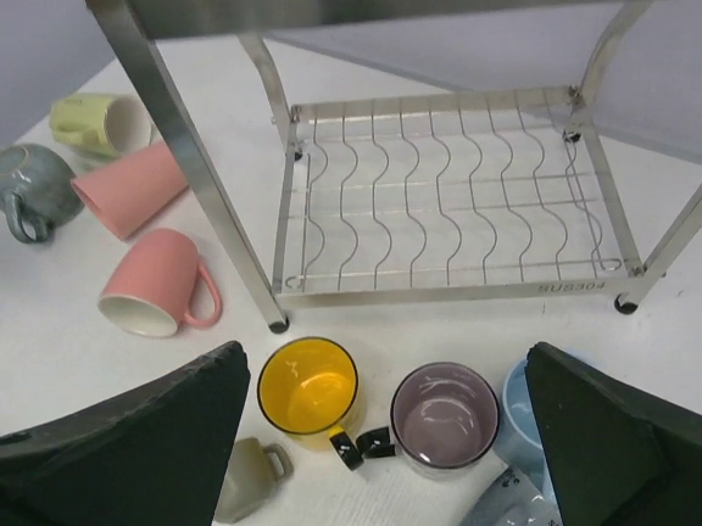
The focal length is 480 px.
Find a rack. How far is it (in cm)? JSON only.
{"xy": [443, 195], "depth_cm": 60.7}
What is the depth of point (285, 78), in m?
0.74
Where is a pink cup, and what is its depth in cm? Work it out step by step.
Location: (148, 292)
Opposite edges: (133, 248), (175, 332)
Apparent size = sqrt((175 - 133)**2 + (332 - 248)**2) = 94 px
Physical size ~ 10.3 cm
Depth = focal length * physical size / apparent size = 480 * 10.3 / 94 = 52.6 cm
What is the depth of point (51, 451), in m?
0.07
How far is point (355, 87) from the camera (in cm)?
72.3
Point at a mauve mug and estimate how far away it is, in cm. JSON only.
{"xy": [445, 407], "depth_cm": 46.7}
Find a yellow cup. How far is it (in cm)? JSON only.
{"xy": [310, 398], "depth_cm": 48.8}
